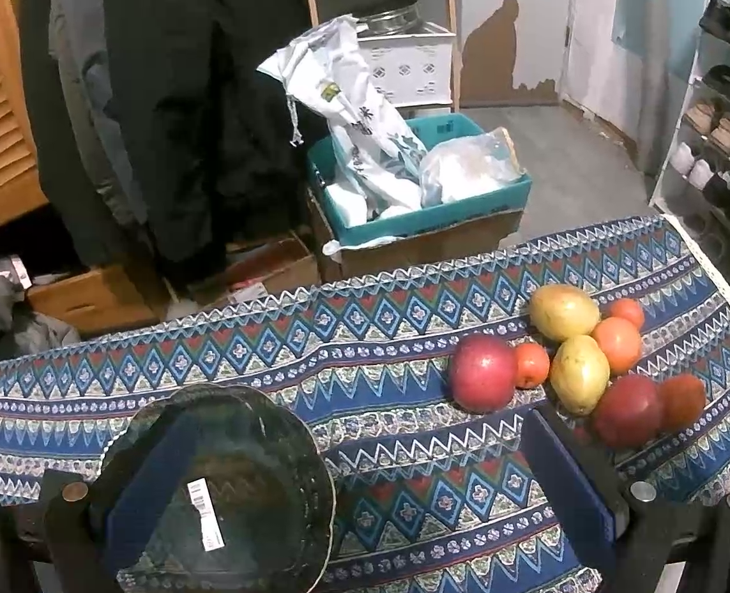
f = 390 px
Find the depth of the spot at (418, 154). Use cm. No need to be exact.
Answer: About 66 cm
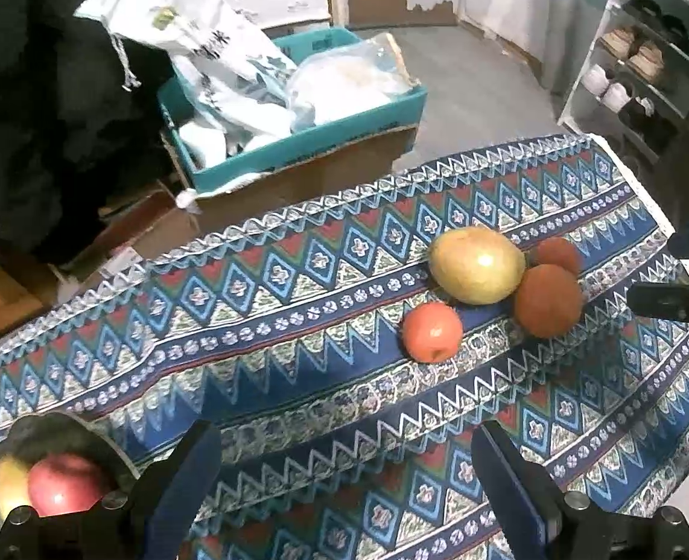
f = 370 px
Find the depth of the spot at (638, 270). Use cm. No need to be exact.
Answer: About 32 cm
